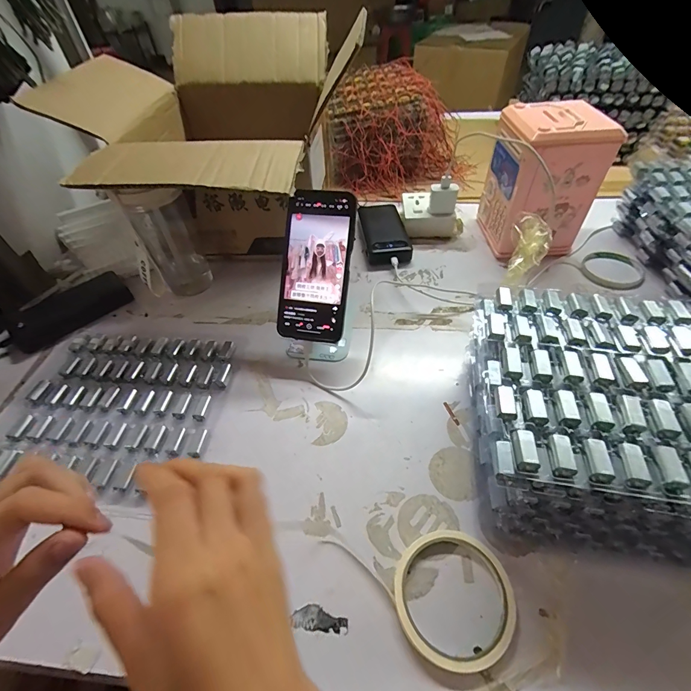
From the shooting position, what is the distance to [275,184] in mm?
396

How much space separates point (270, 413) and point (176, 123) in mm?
546

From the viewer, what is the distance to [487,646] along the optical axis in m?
0.266

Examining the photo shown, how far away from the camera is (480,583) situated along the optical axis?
29.4 centimetres

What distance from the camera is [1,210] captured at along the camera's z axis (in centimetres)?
61.1

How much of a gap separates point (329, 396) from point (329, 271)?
5.83 inches

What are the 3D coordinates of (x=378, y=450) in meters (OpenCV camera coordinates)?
(0.036, 0.111, 0.379)

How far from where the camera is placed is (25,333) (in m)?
0.508

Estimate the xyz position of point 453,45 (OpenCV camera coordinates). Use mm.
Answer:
(483, -1338, 1592)

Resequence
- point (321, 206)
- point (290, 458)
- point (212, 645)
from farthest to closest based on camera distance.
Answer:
1. point (321, 206)
2. point (290, 458)
3. point (212, 645)

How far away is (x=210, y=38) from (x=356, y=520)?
0.725m

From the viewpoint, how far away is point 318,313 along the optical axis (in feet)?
1.407

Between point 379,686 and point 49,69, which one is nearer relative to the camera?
point 379,686

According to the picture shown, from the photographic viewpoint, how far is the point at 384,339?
0.483 m

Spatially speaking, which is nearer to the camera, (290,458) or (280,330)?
(290,458)

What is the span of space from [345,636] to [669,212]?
0.648 metres

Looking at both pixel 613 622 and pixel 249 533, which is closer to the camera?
pixel 249 533

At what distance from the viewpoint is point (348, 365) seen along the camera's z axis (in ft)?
1.482

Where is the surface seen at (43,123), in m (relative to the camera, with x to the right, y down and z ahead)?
(-0.410, -0.302, 0.484)

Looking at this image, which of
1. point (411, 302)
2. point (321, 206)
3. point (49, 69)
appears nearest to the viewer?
point (321, 206)

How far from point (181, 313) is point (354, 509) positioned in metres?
0.373

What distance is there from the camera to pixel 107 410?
413mm

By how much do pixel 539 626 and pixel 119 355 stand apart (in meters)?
0.530
